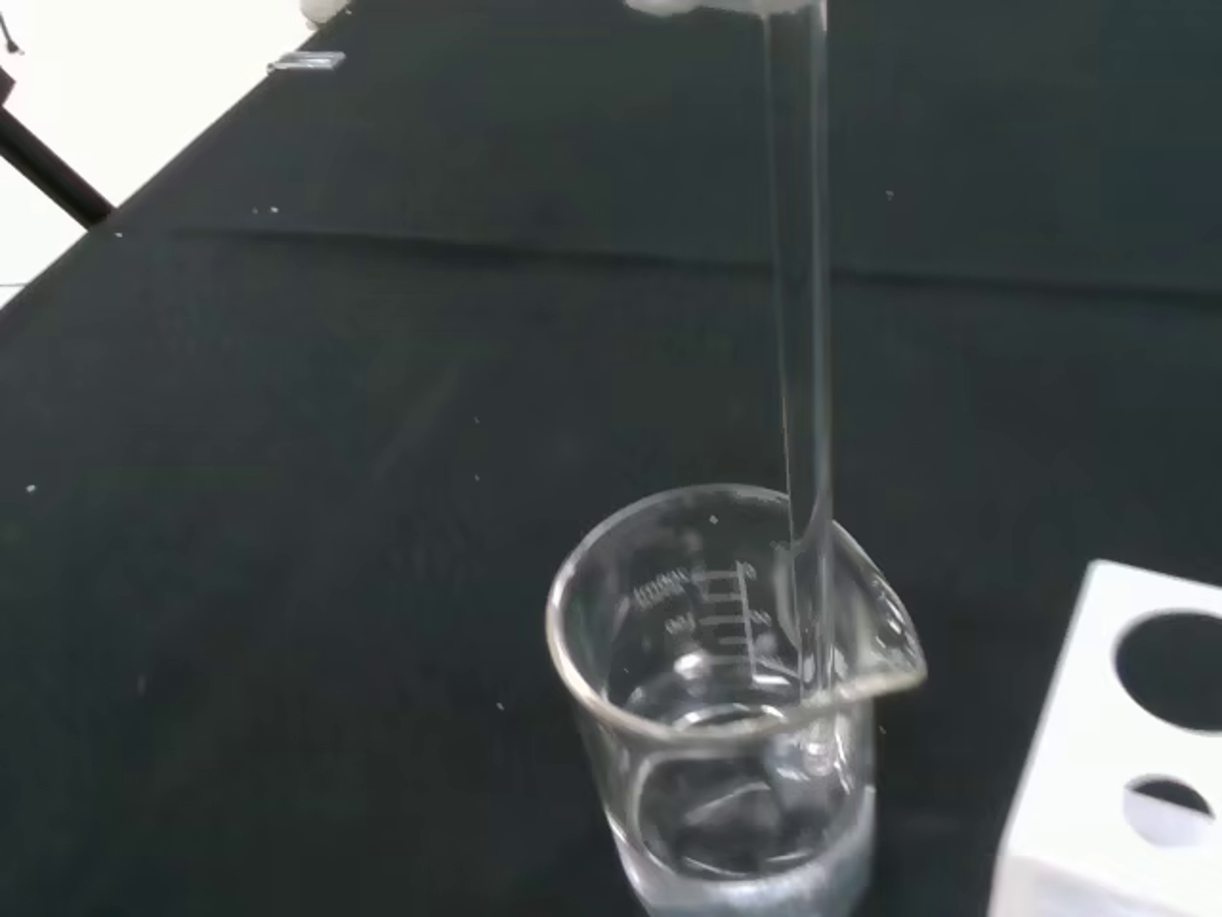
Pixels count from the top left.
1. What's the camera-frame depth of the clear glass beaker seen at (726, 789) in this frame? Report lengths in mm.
247
